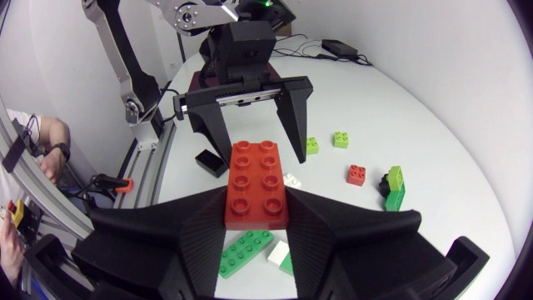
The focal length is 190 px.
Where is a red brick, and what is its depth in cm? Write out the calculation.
Location: (256, 183)
Edge pixels: (227, 185), (284, 185)
Span in pixels = 284 - 227 = 57 px
True span: about 3.1 cm
Distance from the camera = focal length * true span / span in pixels = 190 * 3.1 / 57 = 10.3 cm
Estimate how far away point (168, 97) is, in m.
0.645
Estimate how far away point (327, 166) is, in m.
0.356
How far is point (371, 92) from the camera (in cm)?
58.8
